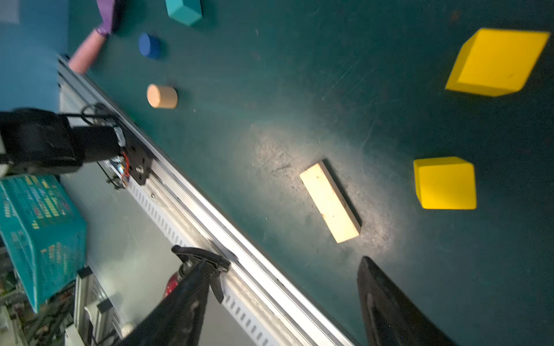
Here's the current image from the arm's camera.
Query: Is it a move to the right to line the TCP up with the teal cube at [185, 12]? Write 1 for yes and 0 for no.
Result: 0
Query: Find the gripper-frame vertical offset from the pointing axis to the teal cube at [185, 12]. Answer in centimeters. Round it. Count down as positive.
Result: -13
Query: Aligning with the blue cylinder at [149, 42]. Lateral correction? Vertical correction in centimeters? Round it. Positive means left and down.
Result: (19, -10)
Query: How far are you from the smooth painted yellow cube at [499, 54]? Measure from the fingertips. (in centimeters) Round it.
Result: 17
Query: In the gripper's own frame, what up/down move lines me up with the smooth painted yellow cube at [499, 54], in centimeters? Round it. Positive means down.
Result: -9
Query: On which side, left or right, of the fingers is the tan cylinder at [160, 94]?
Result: left
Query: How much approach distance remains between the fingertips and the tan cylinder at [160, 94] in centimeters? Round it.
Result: 22
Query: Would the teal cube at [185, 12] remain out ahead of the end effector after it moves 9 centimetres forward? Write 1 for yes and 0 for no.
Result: 1
